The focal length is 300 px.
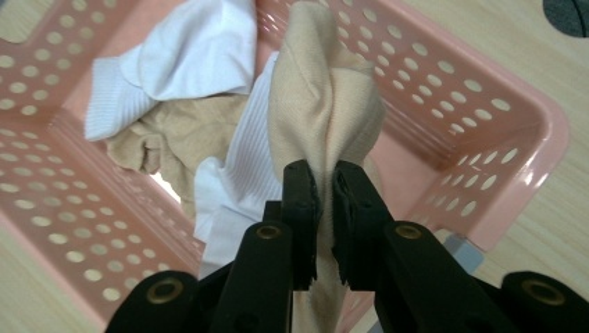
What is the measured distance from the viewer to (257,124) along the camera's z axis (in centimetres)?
20.2

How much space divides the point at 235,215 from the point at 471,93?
0.152m

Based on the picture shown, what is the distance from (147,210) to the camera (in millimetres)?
232

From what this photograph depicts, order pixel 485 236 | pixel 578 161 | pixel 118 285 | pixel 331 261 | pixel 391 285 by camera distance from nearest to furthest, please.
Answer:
pixel 391 285 < pixel 331 261 < pixel 485 236 < pixel 118 285 < pixel 578 161

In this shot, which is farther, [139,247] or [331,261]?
[139,247]

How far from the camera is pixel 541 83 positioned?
0.199 metres

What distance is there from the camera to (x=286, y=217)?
7.8cm

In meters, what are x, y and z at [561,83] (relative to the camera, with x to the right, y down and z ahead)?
(0.177, -0.055, 0.197)

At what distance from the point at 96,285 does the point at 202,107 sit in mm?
124

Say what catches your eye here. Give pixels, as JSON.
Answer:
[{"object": "beige sock", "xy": [322, 104]}]

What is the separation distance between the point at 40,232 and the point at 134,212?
0.070 metres

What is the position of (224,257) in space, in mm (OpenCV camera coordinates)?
(-47, 62, 207)

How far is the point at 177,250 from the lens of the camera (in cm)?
22.6

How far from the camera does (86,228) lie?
0.188m

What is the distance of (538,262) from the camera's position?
0.193 m

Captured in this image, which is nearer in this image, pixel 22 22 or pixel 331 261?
pixel 331 261

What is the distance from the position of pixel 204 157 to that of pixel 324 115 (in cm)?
12.9

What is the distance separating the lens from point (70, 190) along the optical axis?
0.677 ft
